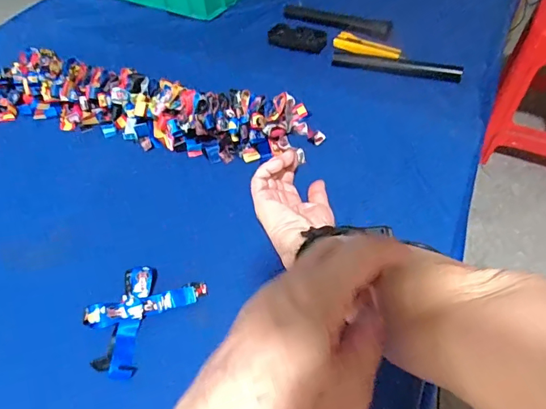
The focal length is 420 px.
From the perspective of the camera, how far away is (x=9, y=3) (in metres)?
2.163

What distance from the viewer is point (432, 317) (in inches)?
9.48

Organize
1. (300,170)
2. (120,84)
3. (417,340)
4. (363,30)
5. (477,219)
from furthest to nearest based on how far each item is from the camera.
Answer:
(477,219), (363,30), (120,84), (300,170), (417,340)

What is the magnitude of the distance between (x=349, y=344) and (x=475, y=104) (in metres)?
0.563

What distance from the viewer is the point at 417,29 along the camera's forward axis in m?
0.756

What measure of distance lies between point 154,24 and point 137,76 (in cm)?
27.9

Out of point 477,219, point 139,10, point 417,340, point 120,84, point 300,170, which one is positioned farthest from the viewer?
point 477,219

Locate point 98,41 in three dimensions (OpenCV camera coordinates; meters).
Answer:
(-0.350, -0.329, 0.866)

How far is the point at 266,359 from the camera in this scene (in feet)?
0.616

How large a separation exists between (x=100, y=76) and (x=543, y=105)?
165.1 centimetres

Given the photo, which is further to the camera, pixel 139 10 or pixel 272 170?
pixel 139 10

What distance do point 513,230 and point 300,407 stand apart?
4.391 ft

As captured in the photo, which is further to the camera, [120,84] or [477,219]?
[477,219]

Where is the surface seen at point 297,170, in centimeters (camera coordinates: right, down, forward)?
(3.5, -4.7, 59.4)

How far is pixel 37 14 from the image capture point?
0.918m

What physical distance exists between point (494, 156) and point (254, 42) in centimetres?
109.6

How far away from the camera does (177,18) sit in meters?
0.922

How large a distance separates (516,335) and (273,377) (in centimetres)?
11.9

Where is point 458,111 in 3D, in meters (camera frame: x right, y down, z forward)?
(0.280, -0.140, 0.624)

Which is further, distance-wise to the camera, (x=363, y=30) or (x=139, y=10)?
(x=139, y=10)

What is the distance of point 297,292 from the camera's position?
0.671 feet

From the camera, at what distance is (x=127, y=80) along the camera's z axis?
702 millimetres

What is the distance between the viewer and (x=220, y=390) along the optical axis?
186 millimetres
